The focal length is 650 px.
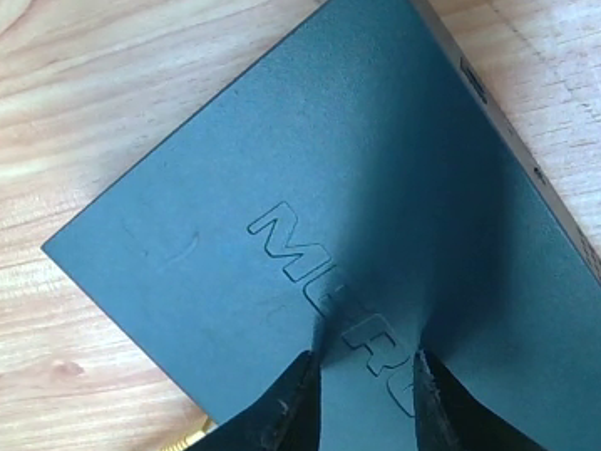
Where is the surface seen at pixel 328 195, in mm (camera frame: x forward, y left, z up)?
(133, -6, 6)

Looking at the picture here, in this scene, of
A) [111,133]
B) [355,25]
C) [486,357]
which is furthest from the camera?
[111,133]

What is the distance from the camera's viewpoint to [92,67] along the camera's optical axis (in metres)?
0.162

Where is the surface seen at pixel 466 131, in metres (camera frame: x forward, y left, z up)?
(0.121, -0.031, 0.017)

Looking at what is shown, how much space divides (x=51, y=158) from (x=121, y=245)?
0.040 meters

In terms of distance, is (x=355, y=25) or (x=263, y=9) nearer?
(x=355, y=25)

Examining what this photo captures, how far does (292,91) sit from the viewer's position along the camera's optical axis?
0.414ft

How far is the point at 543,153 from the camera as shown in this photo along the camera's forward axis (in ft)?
0.470

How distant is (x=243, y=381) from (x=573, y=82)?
10.2cm

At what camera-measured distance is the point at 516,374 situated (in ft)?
0.456

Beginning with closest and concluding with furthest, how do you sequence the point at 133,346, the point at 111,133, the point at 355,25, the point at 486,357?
the point at 355,25 < the point at 486,357 < the point at 111,133 < the point at 133,346

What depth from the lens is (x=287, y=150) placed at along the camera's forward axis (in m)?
0.131

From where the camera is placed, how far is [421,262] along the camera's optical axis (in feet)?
0.439

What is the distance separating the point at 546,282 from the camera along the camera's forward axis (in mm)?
129

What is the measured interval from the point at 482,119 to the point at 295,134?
3.6 cm

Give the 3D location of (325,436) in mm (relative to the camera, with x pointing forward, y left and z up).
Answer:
(159, -6, -53)

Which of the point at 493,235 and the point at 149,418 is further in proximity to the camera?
the point at 149,418

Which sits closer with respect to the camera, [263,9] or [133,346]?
[263,9]

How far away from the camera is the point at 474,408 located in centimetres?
10.3

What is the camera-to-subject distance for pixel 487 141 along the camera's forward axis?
12.0 cm

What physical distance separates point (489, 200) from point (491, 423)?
0.152 feet

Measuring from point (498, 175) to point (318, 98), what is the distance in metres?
0.037

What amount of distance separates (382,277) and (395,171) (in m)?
0.024
